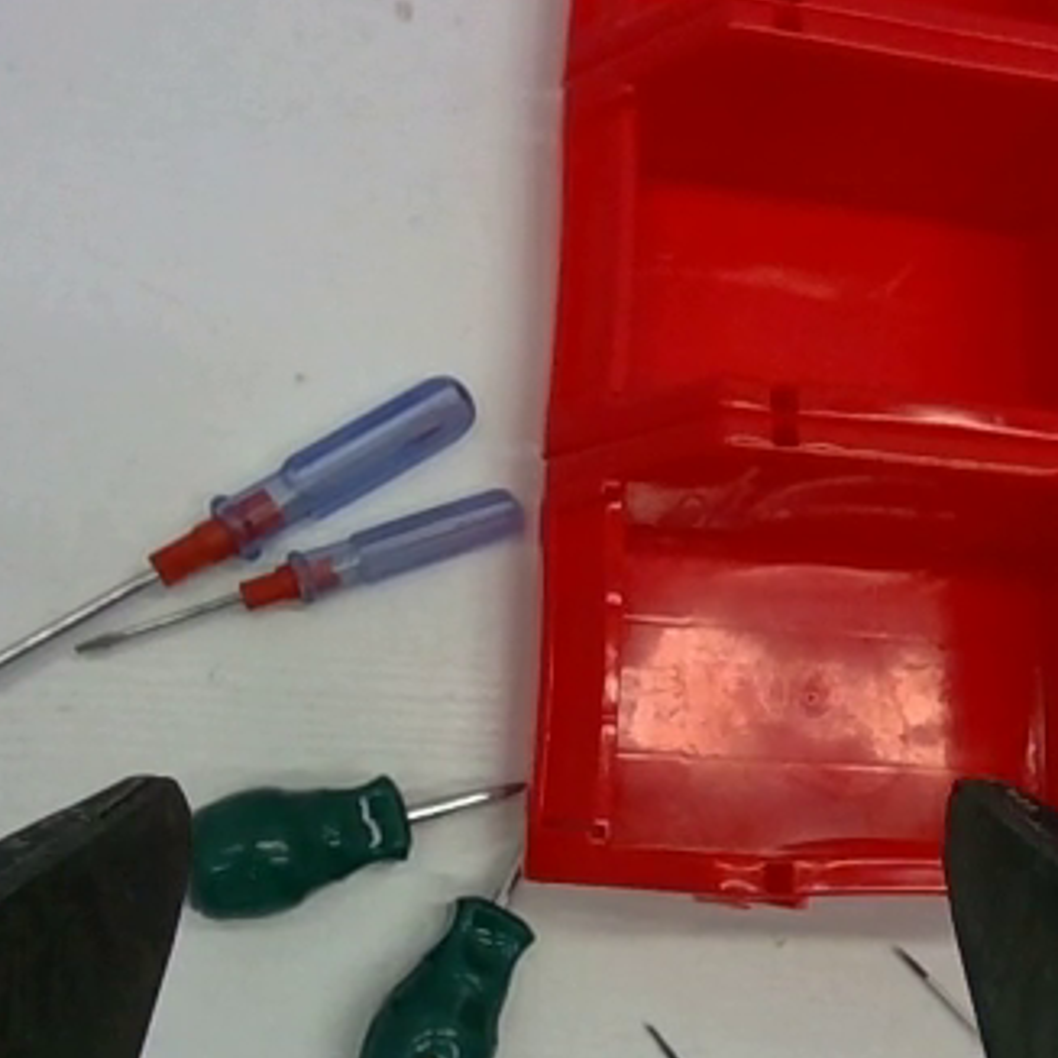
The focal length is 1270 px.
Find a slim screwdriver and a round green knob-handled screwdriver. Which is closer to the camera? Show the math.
Slim screwdriver: at (454, 529), depth ≈ 36.6 cm
Round green knob-handled screwdriver: at (266, 846), depth ≈ 31.9 cm
Compare the depths: 31.9 < 36.6
Closer: round green knob-handled screwdriver
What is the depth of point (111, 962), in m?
0.13
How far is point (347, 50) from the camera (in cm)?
39.5
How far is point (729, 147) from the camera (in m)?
0.38
